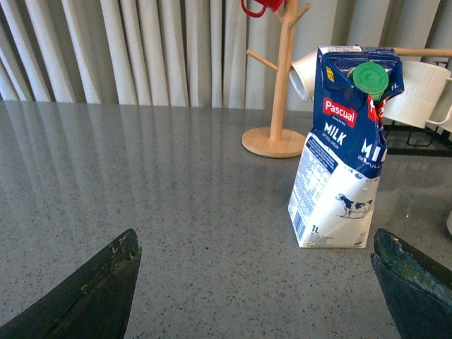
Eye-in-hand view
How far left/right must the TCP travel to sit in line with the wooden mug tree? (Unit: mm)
79 millimeters to the right
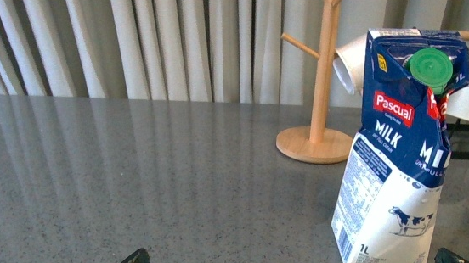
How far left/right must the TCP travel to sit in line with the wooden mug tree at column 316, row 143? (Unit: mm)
83 millimeters to the right
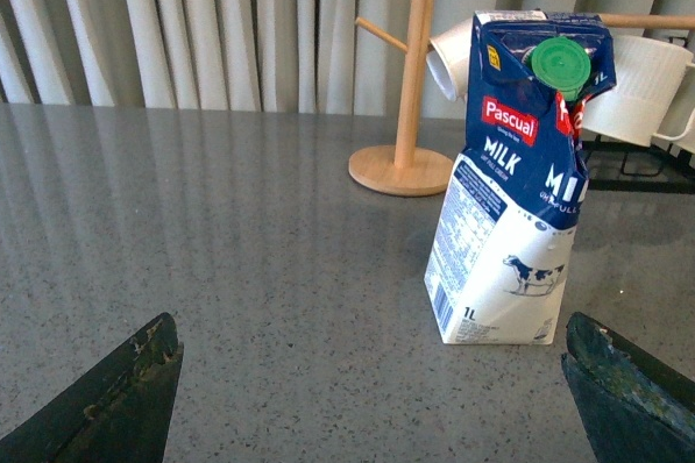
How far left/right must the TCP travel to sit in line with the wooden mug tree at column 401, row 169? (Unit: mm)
79 millimeters to the right
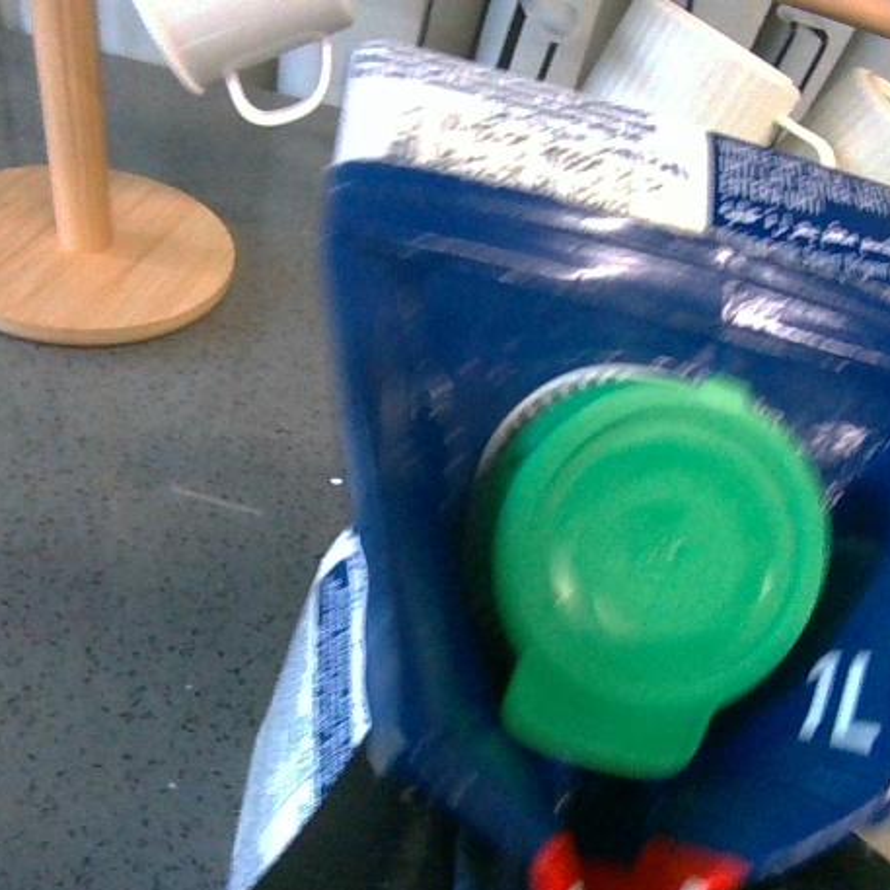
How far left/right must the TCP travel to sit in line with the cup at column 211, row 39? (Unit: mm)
92 millimeters to the left
